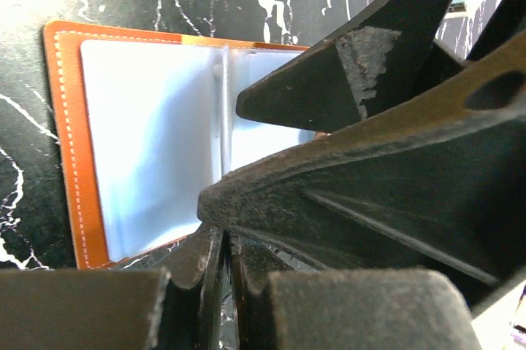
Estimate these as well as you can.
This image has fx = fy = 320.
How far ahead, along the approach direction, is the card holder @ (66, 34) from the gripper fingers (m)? 0.033 m
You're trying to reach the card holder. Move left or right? left
